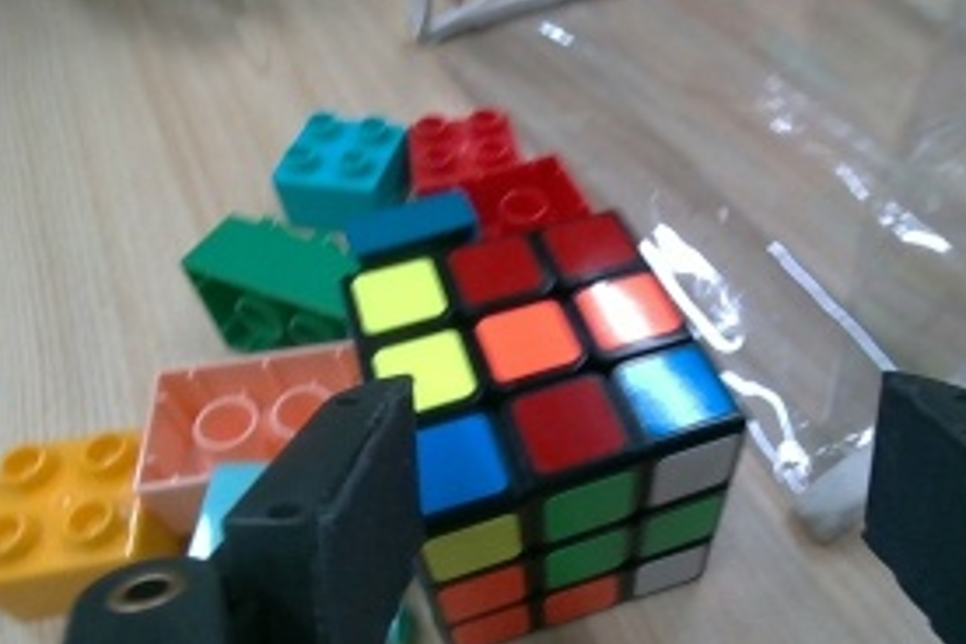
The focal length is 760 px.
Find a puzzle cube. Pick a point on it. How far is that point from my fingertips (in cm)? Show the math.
Where the fingertips would meet: pixel (639, 429), depth ~ 11.2 cm
Puzzle cube: pixel (547, 414), depth ~ 12.1 cm
Forward = object depth - fingertip depth = 12.1 - 11.2 = 0.9 cm
Right of the fingertips ~ -1.4 cm
Down from the fingertips ~ -0.2 cm
Distance = sqrt(forward**2 + right**2 + down**2) = sqrt(0.9**2 + (-1.4)**2 + (-0.2)**2) = 1.7 cm
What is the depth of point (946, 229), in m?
0.231
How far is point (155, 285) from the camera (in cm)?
21.8
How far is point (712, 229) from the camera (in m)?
0.231
